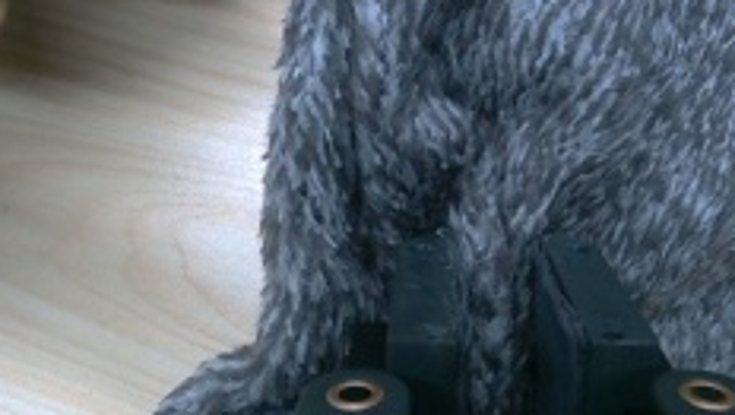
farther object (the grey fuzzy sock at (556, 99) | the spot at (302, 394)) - the grey fuzzy sock at (556, 99)
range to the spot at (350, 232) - 9.8 centimetres
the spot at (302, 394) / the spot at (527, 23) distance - 7.1 centimetres
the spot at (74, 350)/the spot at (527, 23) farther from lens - the spot at (74, 350)
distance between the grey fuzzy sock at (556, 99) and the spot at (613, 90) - 1.2 centimetres
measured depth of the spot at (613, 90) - 11.6 centimetres
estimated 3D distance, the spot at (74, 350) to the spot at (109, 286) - 1.7 centimetres
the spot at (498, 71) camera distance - 11.0 centimetres
